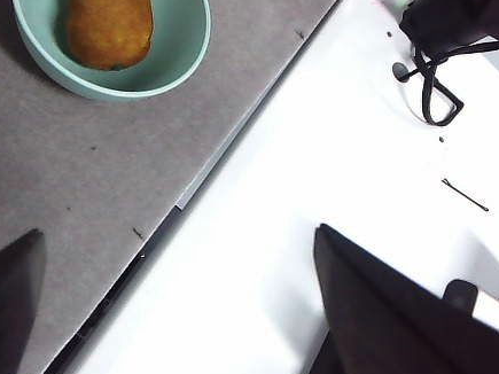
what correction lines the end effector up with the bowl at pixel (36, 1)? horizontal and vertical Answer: 9.3 centimetres to the left, 2.3 centimetres up
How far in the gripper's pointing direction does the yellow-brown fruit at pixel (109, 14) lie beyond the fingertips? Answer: 20.6 centimetres
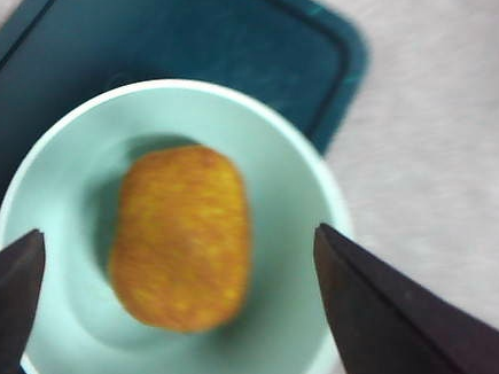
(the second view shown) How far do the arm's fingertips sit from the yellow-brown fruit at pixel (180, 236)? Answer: 6.8 centimetres
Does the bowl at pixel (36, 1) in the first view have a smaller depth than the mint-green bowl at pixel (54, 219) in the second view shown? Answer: No
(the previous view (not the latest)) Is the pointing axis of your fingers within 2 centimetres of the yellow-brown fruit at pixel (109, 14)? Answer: No
